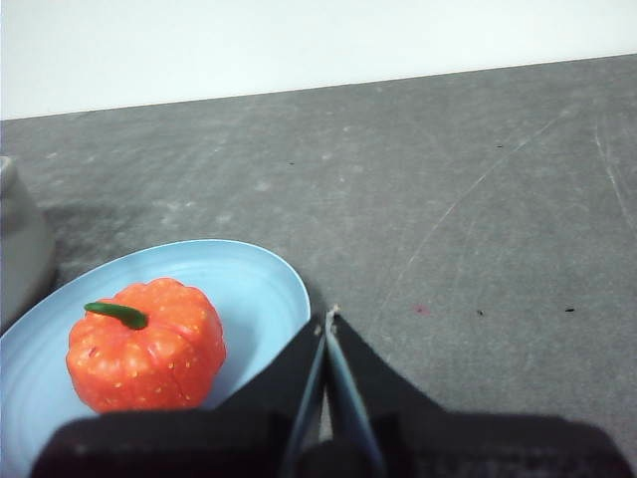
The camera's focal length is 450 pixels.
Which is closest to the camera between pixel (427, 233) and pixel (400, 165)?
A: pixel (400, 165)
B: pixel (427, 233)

B: pixel (427, 233)

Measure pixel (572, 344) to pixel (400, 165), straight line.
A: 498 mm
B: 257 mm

B: 257 mm

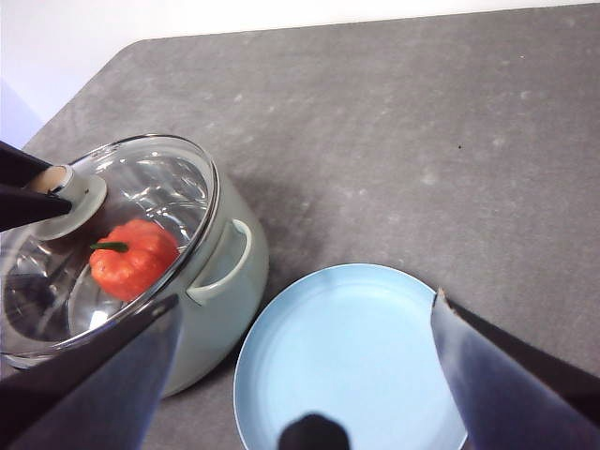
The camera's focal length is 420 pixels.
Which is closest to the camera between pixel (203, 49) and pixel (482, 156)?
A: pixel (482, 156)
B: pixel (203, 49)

A: pixel (482, 156)

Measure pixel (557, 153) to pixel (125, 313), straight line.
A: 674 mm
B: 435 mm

B: 435 mm

